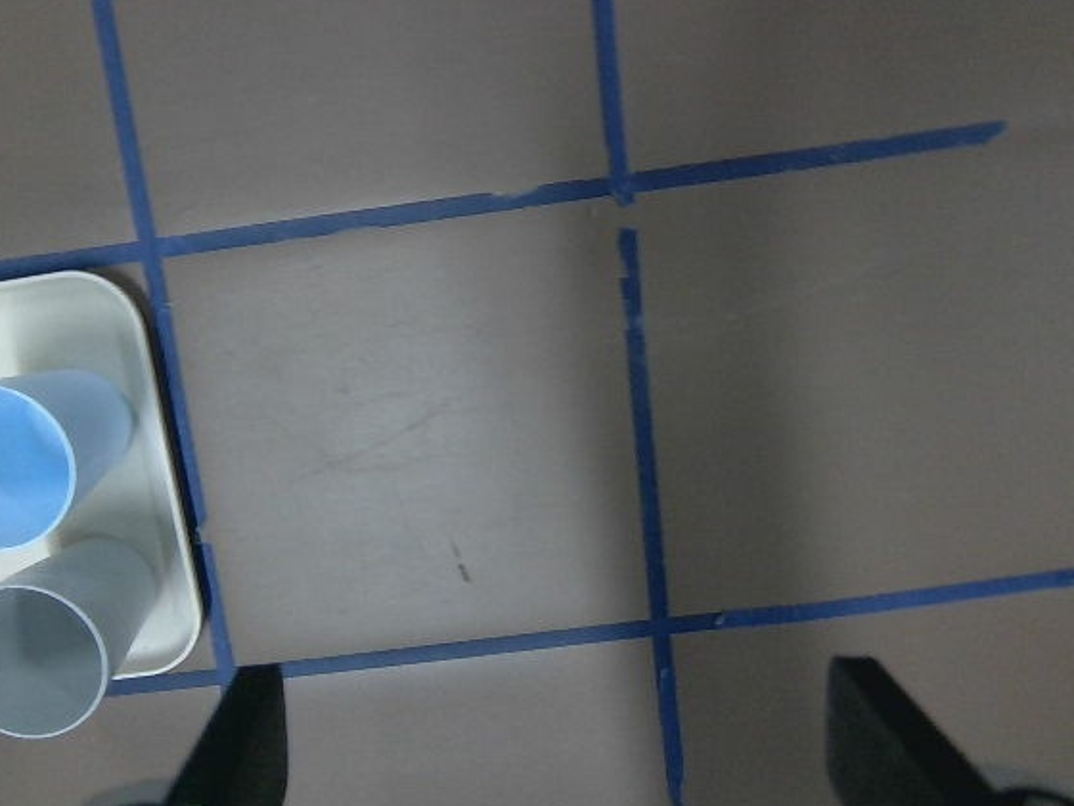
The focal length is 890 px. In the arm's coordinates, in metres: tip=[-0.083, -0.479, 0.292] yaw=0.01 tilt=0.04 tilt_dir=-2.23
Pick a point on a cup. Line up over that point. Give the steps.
Cup: pixel (2, 454)
Going straight down, the gripper lands at: (525, 386)
Error right in the picture ≈ -0.260 m
Error up in the picture ≈ -0.025 m
Picture right, in the arm's axes = (cos(yaw), sin(yaw)) = (cos(0.01), sin(0.01)) = (1.000, 0.010)
Picture up, in the arm's axes = (-sin(yaw), cos(yaw)) = (-0.010, 1.000)
Move = error right × picture right + error up × picture up = -0.260 × (1.000, 0.010) + (-0.025) × (-0.010, 1.000) = (-0.260, -0.028) m
New position = tip + move = (-0.083, -0.479) + (-0.260, -0.028) = (-0.343, -0.507) m
Length of the move = √((-0.260)² + (-0.028)²) = 0.262 m
Already lined up (within 0.02 m)? 0.262 ≥ 0.02, so no
